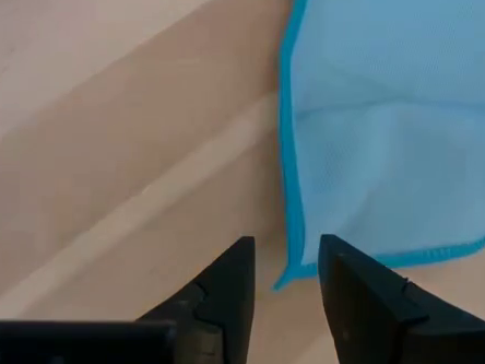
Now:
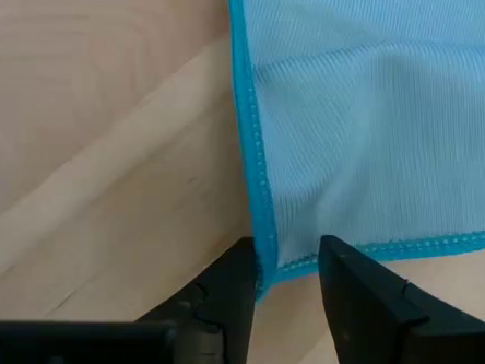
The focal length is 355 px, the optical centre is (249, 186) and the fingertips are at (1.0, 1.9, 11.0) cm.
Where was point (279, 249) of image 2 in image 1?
[304, 250]
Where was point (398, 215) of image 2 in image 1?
[402, 229]
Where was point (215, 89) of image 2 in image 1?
[263, 130]
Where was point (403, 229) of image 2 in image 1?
[405, 240]
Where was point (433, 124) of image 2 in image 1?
[429, 161]
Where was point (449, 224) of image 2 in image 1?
[440, 237]
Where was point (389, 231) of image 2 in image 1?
[394, 241]
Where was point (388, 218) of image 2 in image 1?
[394, 230]
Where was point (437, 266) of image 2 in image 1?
[443, 272]
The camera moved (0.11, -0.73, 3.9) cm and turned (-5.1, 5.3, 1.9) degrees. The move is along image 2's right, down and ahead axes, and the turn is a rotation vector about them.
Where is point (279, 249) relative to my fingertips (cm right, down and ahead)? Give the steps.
In image 1: (304, 250)
Lens distortion: small
Without the rotation = (304, 250) rotated by (5.1, -5.3, -1.9) degrees = (272, 216)
Shift in y = 216 - 249 = -33 px
Pixels from centre = 216 - 186 = 30 px
Depth = (focal length × move down - pixels from centre × move ahead) / shift = (355 × (-0.73) - 30 × 3.9) / (-33) = (-259.15 - 117) / (-33) = -376.15 / (-33) = 11.4 cm
Right of the camera = (x - centre x) × depth / focal length = (279 - 249) × 11.4 / 355 = 1.0 cm
Down from the camera = (y - centre y) × depth / focal length = (249 - 186) × 11.4 / 355 = 2.0 cm
Offset = (right, down, depth) - fingertips = (1.0, 2.0, 11.4) - (1.0, 1.9, 11.0) = (0.0, 0.1, 0.4) cm
Between the fingers? yes
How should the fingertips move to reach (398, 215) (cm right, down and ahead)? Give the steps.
In image 1: (402, 229)
Lens distortion: small
Without the rotation = (402, 229) rotated by (5.1, -5.3, -1.9) degrees = (364, 192)
Shift in x = 364 - 398 = -34 px
Pixels from centre = 364 - 249 = 115 px
Depth = (focal length × move right - pixels from centre × move ahead) / shift = (355 × 0.11 - 115 × 3.9) / (-34) = (39.05 - 448.5) / (-34) = -409.45 / (-34) = 12.0 cm
Right of the camera = (x - centre x) × depth / focal length = (398 - 249) × 12.0 / 355 = 5.0 cm
Down from the camera = (y - centre y) × depth / focal length = (215 - 186) × 12.0 / 355 = 1.0 cm
Offset = (right, down, depth) - fingertips = (5.0, 1.0, 12.0) - (1.0, 1.9, 11.0) = (4.0, -0.9, 1.0) cm
Between the fingers? maybe
